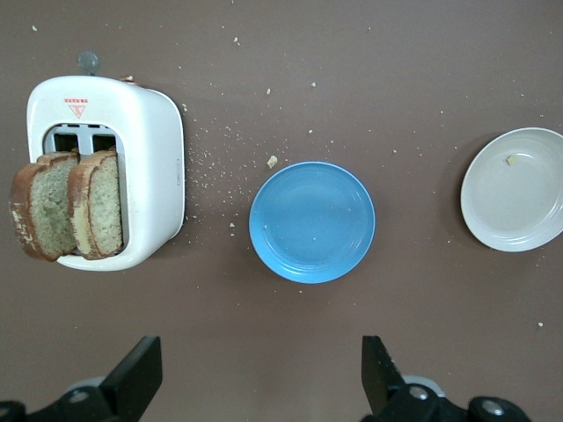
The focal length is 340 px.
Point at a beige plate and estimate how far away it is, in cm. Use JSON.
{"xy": [515, 189], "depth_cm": 54.4}
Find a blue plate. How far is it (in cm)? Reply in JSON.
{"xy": [312, 221], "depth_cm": 55.6}
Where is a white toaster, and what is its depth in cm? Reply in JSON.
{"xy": [145, 168], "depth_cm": 38.4}
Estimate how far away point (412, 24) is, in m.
0.496
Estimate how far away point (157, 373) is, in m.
0.146
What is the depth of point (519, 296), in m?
0.600
